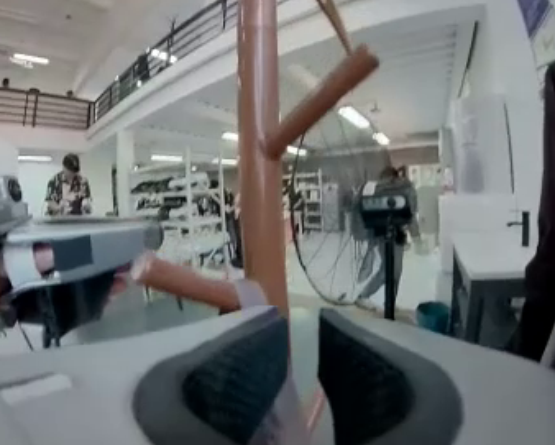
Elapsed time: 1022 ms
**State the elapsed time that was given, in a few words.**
1022 ms

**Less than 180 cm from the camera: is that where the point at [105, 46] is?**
nope

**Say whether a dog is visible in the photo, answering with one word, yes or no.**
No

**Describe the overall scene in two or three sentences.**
A gripper with dark padded fingers faces an upright brown pole with angled branches in a bright indoor workspace. Behind it are white shelves filled with items, a couple of people and some equipment on stands. A railed upper level runs along the top left.

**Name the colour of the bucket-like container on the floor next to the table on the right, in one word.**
Teal

